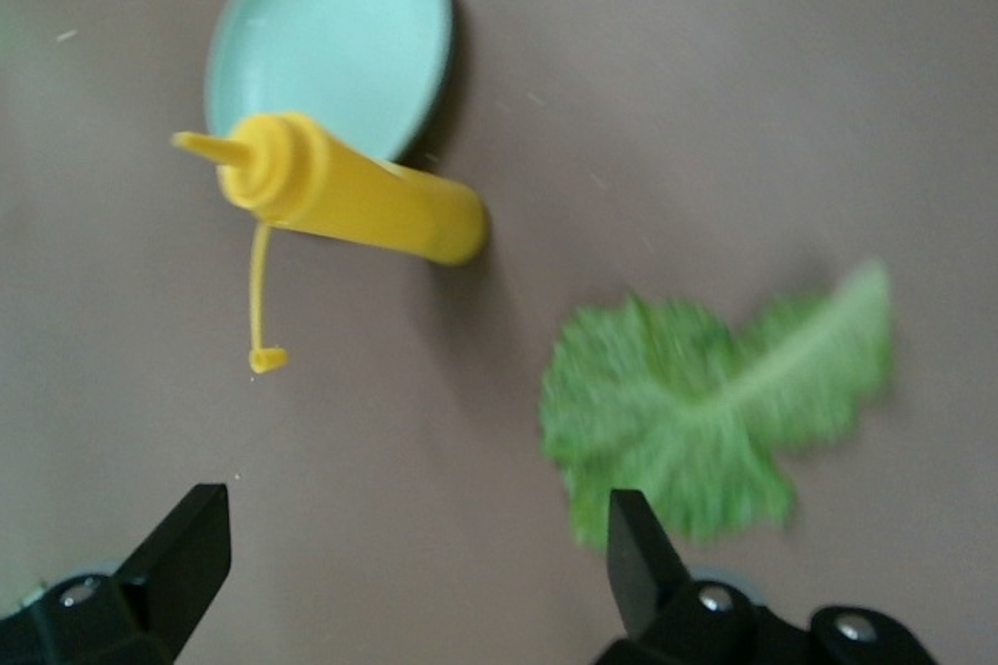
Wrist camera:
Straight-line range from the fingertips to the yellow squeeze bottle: 13 cm.
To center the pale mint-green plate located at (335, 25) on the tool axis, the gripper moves 8 cm to the left and 19 cm up.
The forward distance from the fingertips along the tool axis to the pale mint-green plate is 29 cm.
